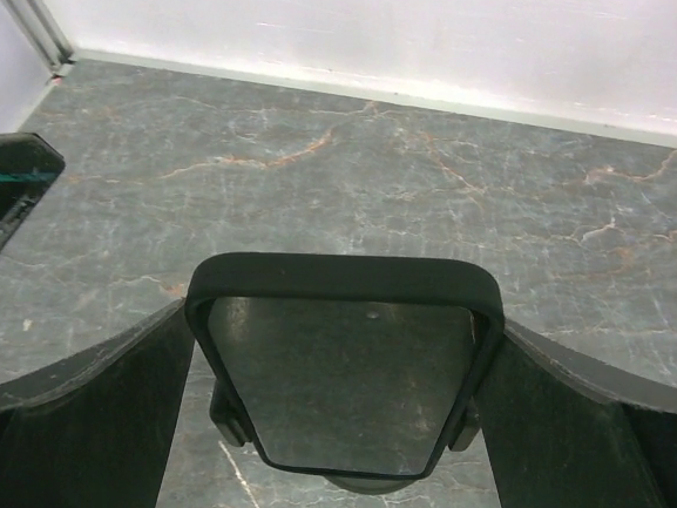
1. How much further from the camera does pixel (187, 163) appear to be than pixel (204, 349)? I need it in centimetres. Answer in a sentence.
Compared with pixel (204, 349), pixel (187, 163) is farther from the lens by 34.0 cm.
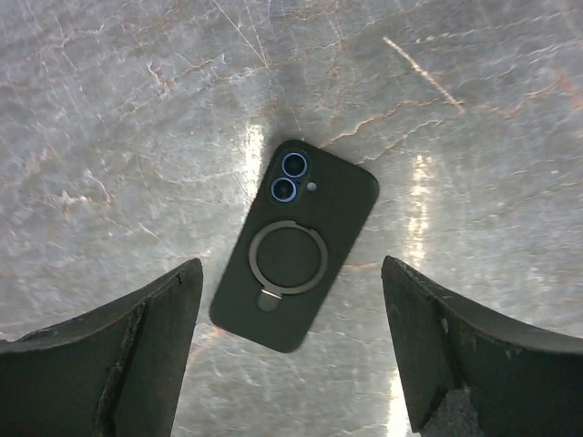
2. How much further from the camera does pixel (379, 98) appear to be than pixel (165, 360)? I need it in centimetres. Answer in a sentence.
Compared with pixel (165, 360), pixel (379, 98) is farther from the lens by 12.3 cm.
